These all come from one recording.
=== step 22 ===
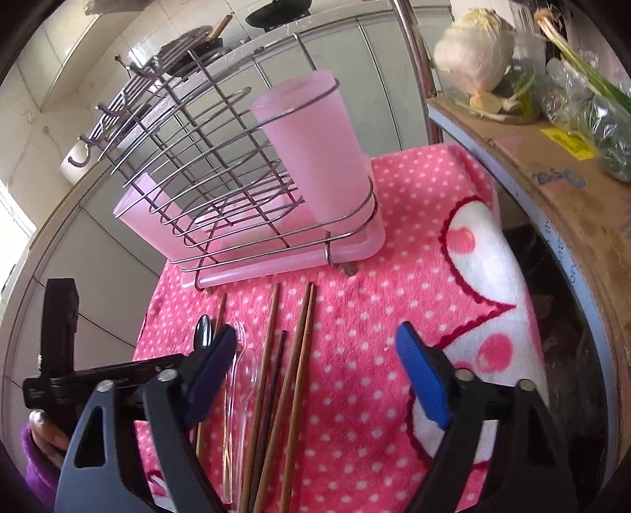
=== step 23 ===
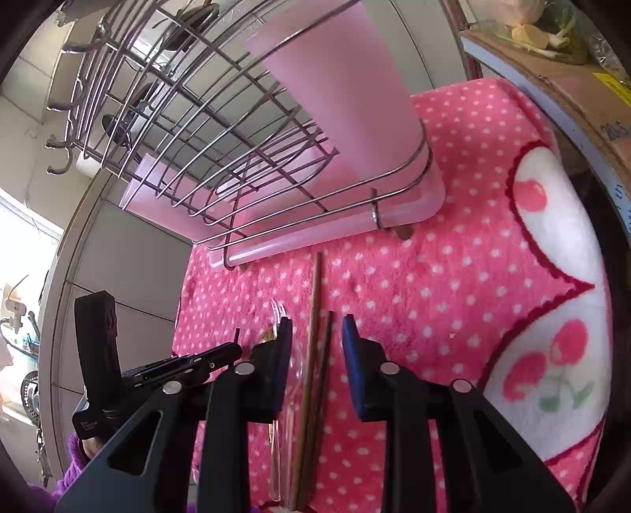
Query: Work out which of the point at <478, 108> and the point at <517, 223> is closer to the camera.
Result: Pretty sure it's the point at <517, 223>.
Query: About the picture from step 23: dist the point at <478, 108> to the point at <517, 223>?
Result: I get 0.130 m.
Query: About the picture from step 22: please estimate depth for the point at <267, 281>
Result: Around 0.272 m.
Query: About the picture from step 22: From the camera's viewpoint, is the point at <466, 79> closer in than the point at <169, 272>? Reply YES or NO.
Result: YES
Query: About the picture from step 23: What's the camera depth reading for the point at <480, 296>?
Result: About 0.131 m from the camera.
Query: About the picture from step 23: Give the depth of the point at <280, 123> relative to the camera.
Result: Looks like 0.872 m.
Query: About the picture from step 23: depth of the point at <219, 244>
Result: Looks like 0.263 m.
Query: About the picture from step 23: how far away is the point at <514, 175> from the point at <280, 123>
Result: roughly 0.937 m
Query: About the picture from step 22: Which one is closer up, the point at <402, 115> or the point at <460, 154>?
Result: It's the point at <460, 154>.
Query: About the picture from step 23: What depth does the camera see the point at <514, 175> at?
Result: Roughly 0.136 m from the viewpoint.
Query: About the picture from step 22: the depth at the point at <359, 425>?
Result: Depth: 0.149 m.
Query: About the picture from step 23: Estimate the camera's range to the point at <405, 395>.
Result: Looks like 0.062 m.
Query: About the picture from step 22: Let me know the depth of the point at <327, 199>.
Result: Approximately 0.181 m.
